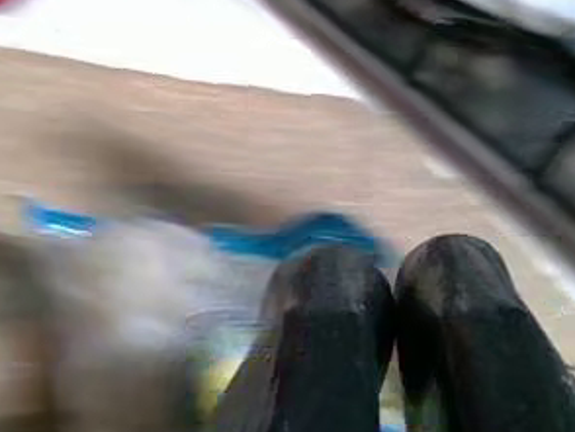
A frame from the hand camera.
> Checking: how far is pixel (231, 73) from my camera right now? Give it in millimetres.
351
> Check if pixel (100, 204) is closer to camera than pixel (180, 30).
yes
> Work out how far pixel (75, 28) is from the camera's viewpoint. Give it in millimetres.
326
> For pixel (468, 20) and pixel (431, 259), whose distance to the camera is larger?
pixel (468, 20)
> Quick one: depth of pixel (298, 350)? Give it in millimetres.
73
> So how far is pixel (231, 73) from pixel (75, 28)? Give it in millimetres.
68
